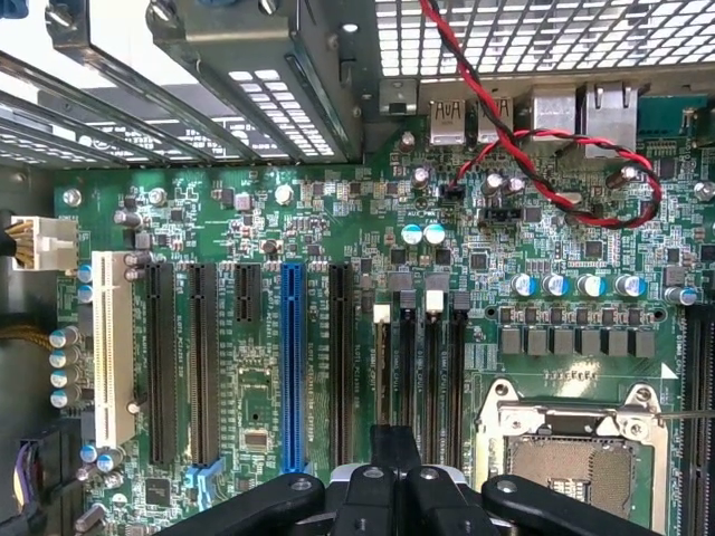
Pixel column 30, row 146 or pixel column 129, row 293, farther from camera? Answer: pixel column 129, row 293
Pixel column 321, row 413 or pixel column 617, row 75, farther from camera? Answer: pixel column 321, row 413
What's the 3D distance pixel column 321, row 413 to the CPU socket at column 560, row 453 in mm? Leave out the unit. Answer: 103
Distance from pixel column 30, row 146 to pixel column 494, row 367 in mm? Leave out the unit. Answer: 201
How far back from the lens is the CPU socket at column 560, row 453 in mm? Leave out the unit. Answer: 183
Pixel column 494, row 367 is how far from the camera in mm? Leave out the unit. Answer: 186
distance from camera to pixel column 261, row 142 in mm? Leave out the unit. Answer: 162
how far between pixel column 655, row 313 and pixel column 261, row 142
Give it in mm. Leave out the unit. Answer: 171
